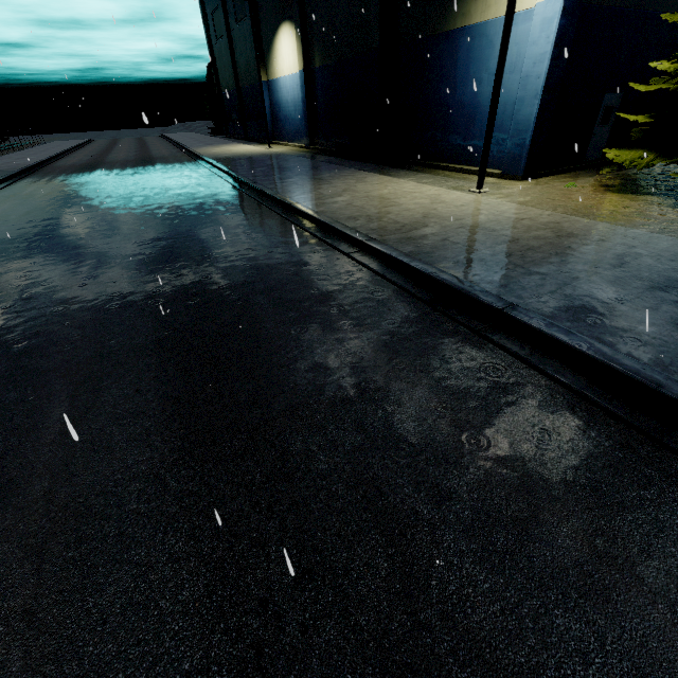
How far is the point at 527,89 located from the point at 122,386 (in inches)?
609

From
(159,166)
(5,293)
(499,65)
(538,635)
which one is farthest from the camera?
(159,166)

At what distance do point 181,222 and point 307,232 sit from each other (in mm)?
4426

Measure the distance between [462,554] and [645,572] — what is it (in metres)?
1.23

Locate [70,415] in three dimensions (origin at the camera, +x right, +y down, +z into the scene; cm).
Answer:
(-306, 88, 387)

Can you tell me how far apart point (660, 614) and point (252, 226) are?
10.5m

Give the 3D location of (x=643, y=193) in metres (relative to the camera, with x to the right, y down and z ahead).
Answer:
(9.67, -4.62, 10.76)

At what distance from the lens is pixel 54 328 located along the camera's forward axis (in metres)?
5.52

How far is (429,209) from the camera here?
9727 mm

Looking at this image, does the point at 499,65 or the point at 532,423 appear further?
the point at 499,65

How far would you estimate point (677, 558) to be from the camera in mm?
2416

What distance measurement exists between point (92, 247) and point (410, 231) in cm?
832

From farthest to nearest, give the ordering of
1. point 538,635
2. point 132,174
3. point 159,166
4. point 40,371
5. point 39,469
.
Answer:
point 159,166, point 132,174, point 40,371, point 39,469, point 538,635

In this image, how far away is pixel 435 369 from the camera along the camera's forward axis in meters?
4.26

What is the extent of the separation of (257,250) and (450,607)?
767cm

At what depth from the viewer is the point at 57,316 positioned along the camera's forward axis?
5887 millimetres

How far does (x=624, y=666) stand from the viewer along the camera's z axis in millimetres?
1973

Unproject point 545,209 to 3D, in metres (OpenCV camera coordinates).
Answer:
(5.93, -3.74, 9.76)

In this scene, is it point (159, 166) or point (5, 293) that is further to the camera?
point (159, 166)

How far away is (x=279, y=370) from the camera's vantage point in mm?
4383

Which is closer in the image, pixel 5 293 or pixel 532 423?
pixel 532 423

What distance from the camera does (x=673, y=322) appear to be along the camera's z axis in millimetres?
4414

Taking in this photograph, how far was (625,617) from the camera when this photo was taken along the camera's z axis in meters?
2.16
